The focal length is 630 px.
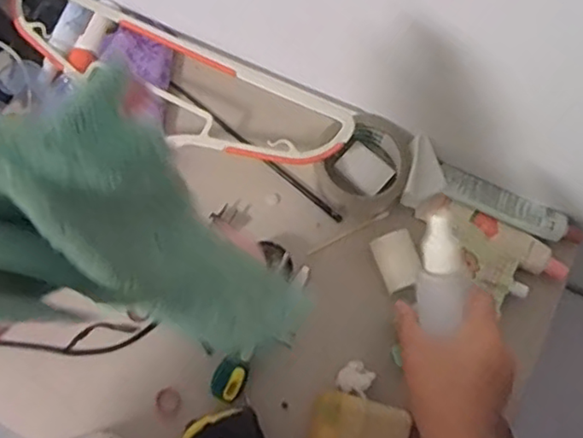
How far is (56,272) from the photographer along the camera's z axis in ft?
0.994

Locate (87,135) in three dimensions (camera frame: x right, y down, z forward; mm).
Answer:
(-84, -35, 256)

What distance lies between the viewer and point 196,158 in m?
0.643

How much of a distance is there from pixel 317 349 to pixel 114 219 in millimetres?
382

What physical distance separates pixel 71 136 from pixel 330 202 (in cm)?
41.7

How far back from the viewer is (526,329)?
0.631 meters

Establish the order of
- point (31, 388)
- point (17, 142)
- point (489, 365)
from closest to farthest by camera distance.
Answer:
point (17, 142) < point (489, 365) < point (31, 388)

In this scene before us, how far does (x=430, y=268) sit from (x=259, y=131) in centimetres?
27.1

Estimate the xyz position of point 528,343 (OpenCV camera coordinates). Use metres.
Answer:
(0.231, 0.121, 0.631)

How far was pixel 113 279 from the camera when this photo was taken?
299mm

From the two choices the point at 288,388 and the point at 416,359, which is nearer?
the point at 416,359

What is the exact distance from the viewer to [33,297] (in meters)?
0.303

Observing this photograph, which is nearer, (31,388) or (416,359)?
(416,359)

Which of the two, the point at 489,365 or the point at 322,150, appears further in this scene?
the point at 322,150

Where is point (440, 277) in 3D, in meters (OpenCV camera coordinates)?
(0.109, 0.043, 0.471)

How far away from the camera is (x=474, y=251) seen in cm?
62.6

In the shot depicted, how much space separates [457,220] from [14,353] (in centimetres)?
45.1

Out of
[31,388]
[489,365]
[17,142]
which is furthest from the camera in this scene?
[31,388]

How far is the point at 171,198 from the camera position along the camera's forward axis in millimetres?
302

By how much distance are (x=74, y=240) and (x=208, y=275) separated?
9.1 centimetres

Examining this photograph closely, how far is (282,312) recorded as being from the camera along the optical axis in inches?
15.72

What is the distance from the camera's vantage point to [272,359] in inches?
24.73
